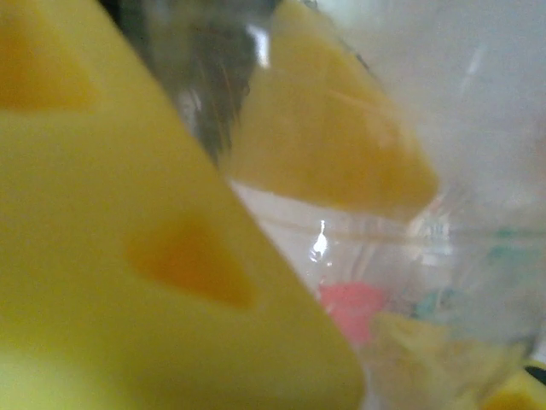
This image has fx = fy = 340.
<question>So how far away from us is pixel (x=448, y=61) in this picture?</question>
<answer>around 39.5cm</answer>
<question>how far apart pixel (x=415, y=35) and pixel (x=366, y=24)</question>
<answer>around 7.8cm</answer>
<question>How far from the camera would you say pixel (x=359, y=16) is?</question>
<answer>around 39.5cm</answer>
